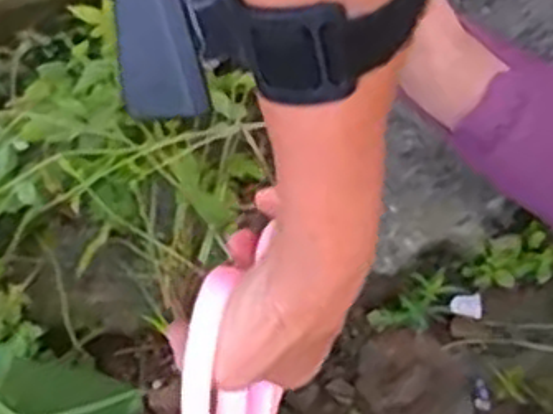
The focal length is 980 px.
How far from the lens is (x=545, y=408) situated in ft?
2.03

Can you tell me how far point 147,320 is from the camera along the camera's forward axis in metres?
0.74

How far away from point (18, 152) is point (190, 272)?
198 mm

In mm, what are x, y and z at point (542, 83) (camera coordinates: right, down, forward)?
(174, -81, 629)

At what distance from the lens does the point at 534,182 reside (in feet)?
2.09

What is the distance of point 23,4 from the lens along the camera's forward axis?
1853 mm

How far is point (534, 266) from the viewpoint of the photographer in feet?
2.12

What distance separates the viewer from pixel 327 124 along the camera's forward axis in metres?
0.32

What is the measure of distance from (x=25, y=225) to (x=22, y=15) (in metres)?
1.17

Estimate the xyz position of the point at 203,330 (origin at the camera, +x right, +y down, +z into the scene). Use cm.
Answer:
(-3.0, 5.1, 40.4)

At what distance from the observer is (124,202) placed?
0.76 m

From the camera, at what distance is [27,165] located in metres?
0.80

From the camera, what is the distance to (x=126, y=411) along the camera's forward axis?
459mm

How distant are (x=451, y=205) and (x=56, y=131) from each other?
32.8 cm

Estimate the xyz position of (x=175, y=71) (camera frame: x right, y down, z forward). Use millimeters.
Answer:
(-33, -45, 329)
